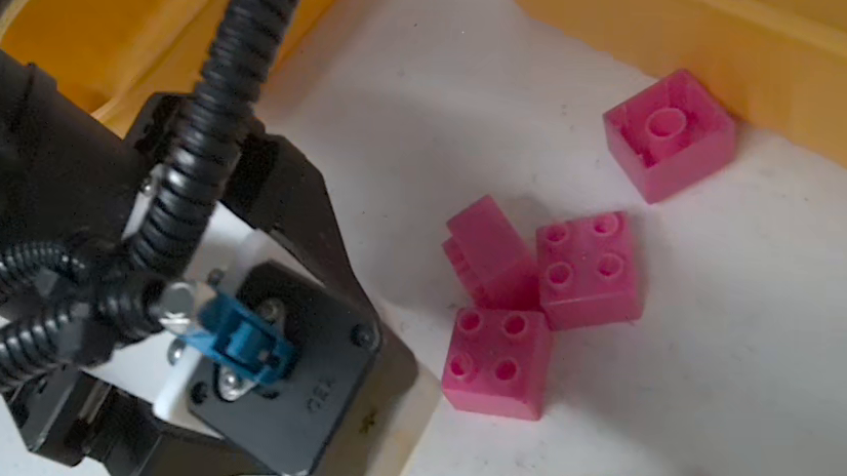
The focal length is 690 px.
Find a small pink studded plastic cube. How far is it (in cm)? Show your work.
Pixel: (501, 345)
Edges: (490, 413), (504, 310)
Size in pixels = √((504 − 490)² + (413 − 310)²) = 104 px
Actual size ≈ 3.4 cm
Distance = focal length × actual size / size in pixels = 690 × 3.4 / 104 = 22.6 cm
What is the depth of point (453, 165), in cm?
31.1
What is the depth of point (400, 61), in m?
0.355
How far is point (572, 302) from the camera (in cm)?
23.9
